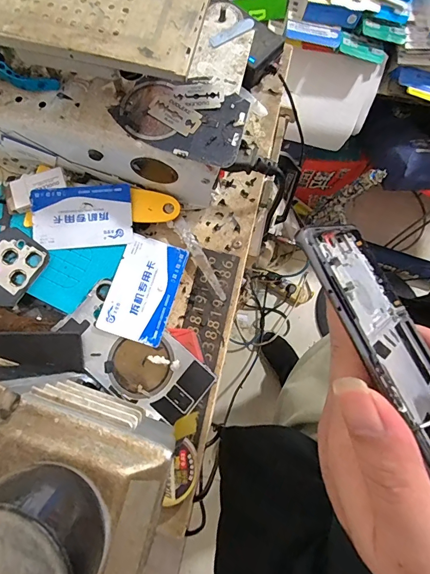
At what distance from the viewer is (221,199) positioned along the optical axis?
1.120 ft

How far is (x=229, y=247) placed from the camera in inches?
13.20

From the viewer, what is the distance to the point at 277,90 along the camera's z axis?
0.360 metres

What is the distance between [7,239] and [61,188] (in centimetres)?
6.3

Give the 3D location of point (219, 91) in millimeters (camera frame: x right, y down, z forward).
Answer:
(3, -152, 269)

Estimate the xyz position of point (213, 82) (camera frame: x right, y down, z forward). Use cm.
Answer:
(-0.1, -16.3, 27.4)

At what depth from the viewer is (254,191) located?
34.6 cm

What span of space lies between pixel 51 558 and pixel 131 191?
25.9cm

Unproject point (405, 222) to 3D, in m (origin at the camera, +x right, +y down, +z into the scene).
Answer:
(0.746, -0.261, 1.466)

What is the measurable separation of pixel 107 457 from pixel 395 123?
3.879 ft

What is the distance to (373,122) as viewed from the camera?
1067mm

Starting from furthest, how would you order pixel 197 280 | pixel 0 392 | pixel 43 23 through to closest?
pixel 197 280 → pixel 43 23 → pixel 0 392

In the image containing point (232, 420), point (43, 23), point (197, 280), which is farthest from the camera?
point (232, 420)

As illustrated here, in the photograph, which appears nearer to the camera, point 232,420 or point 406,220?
point 232,420

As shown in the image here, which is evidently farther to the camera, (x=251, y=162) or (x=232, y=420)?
(x=232, y=420)

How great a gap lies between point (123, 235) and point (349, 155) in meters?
1.009

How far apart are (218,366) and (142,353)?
6.4cm

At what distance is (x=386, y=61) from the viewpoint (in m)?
0.836

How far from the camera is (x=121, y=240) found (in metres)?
0.311

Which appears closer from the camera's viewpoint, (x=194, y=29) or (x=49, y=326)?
(x=194, y=29)

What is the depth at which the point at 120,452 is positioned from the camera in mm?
176

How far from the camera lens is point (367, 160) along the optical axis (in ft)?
3.536

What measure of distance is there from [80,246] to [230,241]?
13.3 centimetres
